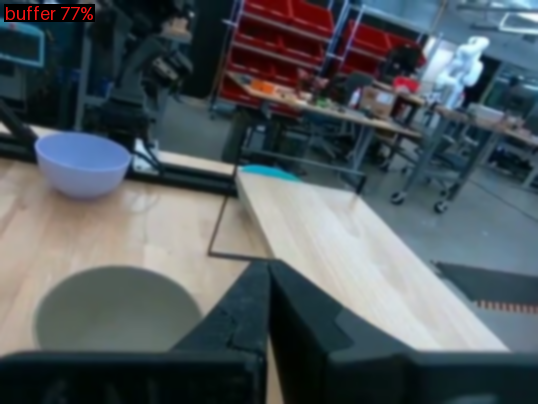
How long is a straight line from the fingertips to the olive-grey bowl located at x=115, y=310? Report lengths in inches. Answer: approx. 12.6in
